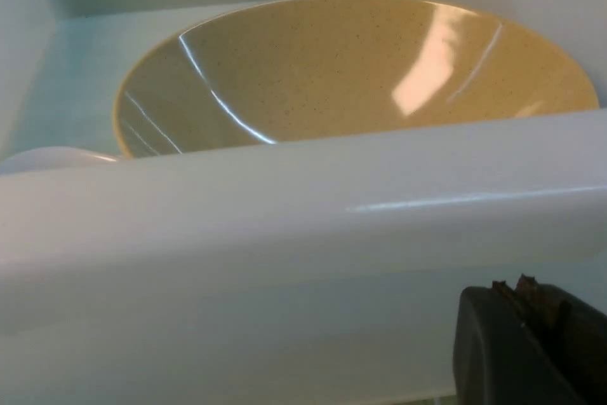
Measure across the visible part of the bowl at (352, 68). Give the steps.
True span ≈ 22.3 cm
Opposite edges: (119, 88), (550, 42)
Span in the image = √((550 - 119)² + (88 - 42)²) = 433 px
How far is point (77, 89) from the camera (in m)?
0.47
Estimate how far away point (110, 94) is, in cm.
45.8
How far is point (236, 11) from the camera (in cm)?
36.2
